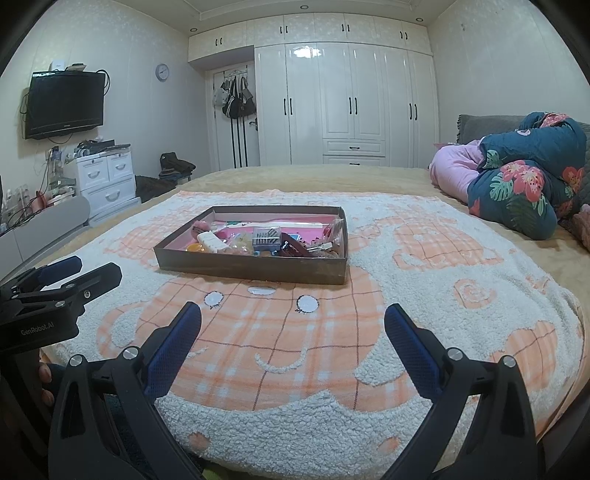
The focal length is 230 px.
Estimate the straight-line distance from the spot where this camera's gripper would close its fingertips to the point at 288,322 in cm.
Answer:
10.5

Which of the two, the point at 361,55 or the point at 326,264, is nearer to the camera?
the point at 326,264

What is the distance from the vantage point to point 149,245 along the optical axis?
1.367 ft

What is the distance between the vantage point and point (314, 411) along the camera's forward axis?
0.437 ft

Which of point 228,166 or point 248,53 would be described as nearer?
point 248,53

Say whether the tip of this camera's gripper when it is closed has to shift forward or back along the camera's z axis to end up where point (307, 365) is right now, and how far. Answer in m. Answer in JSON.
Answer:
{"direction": "forward", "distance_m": 0.041}

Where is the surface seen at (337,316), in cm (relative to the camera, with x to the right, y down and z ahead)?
(4.8, 7.7, 22.8)

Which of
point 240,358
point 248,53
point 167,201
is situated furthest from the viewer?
point 248,53

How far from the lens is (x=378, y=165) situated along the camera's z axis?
261.8 centimetres

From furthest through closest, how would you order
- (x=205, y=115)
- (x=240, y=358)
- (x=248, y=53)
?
(x=205, y=115) → (x=248, y=53) → (x=240, y=358)

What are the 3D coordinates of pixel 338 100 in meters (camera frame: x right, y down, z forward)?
(0.562, -1.741, 2.346)

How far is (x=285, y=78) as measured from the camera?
229.1 cm

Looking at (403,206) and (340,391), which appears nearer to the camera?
(340,391)

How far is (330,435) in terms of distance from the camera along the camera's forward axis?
114 millimetres

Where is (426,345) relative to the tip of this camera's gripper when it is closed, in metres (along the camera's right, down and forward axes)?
(0.048, 0.002, -0.062)

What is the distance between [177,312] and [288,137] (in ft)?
9.095

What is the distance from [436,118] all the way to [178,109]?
341.2 centimetres

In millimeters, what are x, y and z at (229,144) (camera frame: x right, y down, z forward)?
(-1006, -1559, 3239)

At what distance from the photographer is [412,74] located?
2008mm

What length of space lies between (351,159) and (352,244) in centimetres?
256.4

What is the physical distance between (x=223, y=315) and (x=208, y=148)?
3688 millimetres

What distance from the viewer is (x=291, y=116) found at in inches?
98.59

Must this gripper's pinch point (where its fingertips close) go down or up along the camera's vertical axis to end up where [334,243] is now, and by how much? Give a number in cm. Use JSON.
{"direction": "up", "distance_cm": 3.6}

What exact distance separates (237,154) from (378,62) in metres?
2.503

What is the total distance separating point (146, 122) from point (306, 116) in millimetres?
1892

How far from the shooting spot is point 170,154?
88.58 inches

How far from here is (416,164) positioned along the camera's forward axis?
251.9 cm
